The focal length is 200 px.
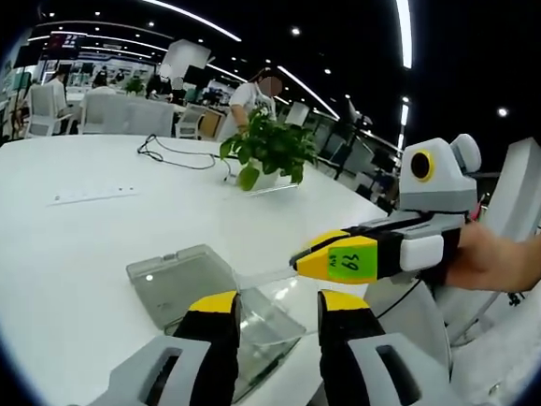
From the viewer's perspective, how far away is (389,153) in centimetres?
458.5

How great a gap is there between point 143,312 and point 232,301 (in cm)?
21.9

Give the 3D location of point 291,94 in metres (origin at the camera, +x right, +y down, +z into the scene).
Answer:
(0.566, -3.096, 5.020)

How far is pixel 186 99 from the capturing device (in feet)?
10.325

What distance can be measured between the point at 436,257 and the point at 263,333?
0.864 feet

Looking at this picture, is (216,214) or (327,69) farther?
(327,69)

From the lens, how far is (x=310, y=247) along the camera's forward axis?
130 millimetres

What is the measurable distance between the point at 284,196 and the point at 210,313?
768 millimetres

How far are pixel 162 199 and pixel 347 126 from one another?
2114 millimetres

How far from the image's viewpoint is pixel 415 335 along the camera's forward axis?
0.192 metres

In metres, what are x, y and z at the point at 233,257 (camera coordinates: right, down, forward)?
(-0.078, 0.113, 0.393)

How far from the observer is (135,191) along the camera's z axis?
0.440 meters

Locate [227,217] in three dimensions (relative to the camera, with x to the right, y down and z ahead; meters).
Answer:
(-0.116, 0.039, 0.520)

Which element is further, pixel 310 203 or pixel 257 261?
pixel 310 203

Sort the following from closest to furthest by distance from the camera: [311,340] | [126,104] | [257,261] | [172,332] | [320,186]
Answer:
[172,332]
[311,340]
[257,261]
[126,104]
[320,186]

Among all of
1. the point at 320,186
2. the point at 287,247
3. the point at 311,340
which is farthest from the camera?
the point at 320,186

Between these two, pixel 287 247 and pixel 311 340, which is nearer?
pixel 311 340

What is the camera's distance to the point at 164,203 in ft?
1.493

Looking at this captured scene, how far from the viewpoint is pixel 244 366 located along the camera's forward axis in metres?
0.194

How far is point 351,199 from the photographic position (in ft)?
4.445

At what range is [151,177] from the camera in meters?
0.538

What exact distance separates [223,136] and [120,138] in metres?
1.048

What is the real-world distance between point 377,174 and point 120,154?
555.1 centimetres
